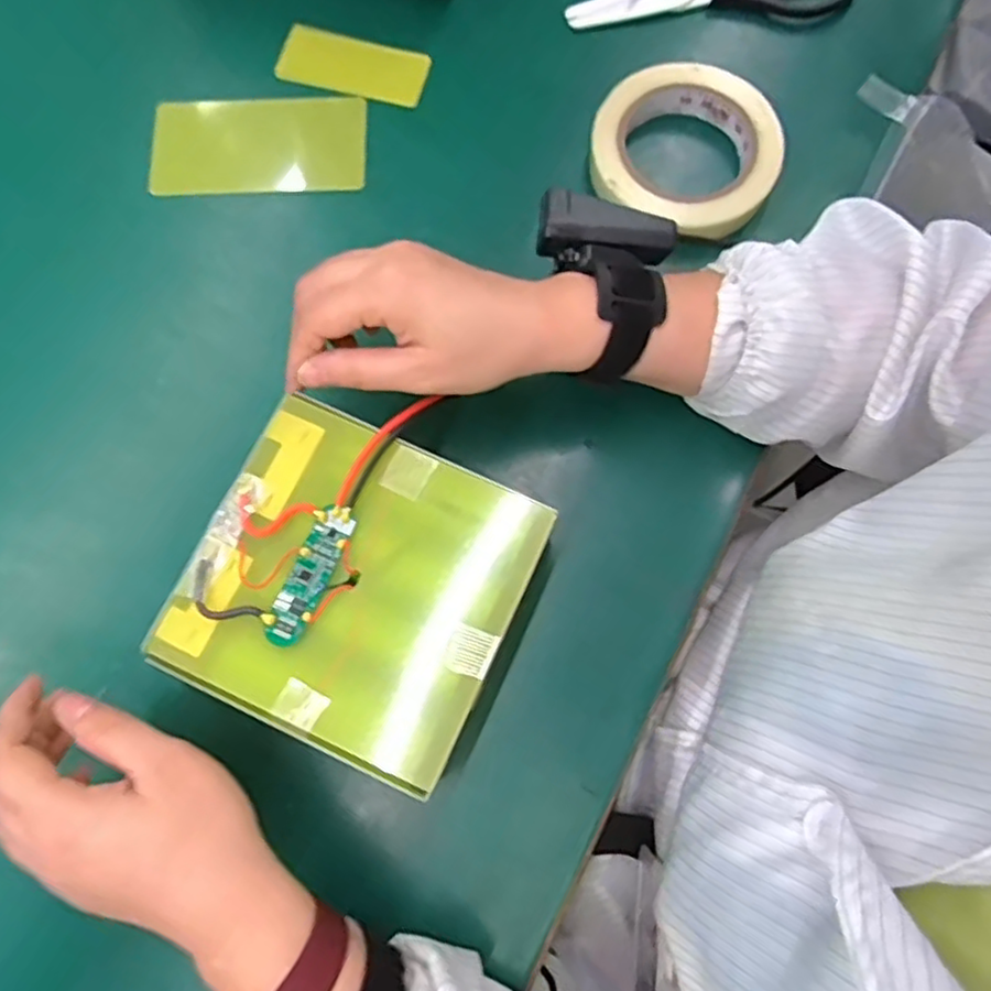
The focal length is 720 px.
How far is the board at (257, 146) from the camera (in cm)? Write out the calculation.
Opposite edges: (150, 149), (366, 143)
Physical size ~ 13.8 cm
Apparent size = sqrt((366 - 150)**2 + (149 - 143)**2) = 216 px
Distance from the camera = focal length * physical size / apparent size = 720 * 13.8 / 216 = 46.0 cm
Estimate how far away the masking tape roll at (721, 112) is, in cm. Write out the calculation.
Opposite edges: (589, 151), (785, 151)
Physical size ~ 12.3 cm
Apparent size = 785 - 589 = 196 px
Distance from the camera = focal length * physical size / apparent size = 720 * 12.3 / 196 = 45.2 cm
